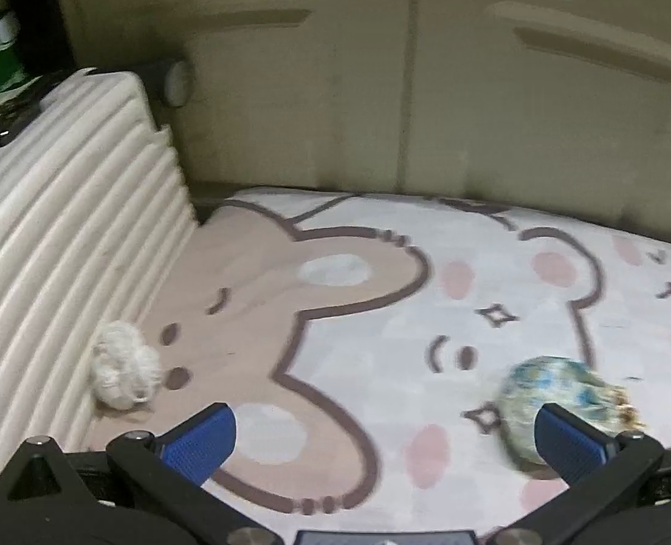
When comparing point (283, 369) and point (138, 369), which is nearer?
point (138, 369)

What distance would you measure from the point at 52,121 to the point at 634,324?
0.531 m

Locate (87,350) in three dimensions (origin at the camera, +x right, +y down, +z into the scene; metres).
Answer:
(-0.202, 0.059, 0.323)

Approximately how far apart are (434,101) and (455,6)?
0.098 meters

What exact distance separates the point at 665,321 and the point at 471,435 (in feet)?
0.807

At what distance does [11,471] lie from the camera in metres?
0.072

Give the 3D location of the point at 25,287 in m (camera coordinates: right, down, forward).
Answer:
(-0.209, 0.006, 0.252)

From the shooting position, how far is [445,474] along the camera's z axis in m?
0.280

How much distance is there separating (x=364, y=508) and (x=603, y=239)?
371 millimetres

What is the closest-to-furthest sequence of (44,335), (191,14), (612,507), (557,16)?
1. (612,507)
2. (44,335)
3. (557,16)
4. (191,14)

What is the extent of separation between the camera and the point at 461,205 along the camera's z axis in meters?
0.465

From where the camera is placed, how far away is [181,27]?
0.380m

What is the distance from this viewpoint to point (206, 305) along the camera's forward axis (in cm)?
40.1

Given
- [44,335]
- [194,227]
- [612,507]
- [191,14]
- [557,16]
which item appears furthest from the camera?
[194,227]

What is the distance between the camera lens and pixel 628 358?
1.093 ft

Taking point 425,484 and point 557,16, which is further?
point 557,16

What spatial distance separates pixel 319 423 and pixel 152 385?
0.132 meters

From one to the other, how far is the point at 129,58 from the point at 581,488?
51.1cm

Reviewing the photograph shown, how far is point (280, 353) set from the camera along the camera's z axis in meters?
0.359

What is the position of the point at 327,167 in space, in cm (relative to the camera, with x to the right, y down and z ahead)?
(-1.0, -11.3, 48.3)

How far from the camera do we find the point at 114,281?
0.354 meters

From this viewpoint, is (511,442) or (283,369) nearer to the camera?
(511,442)

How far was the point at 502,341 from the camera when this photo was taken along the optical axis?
35.4 cm
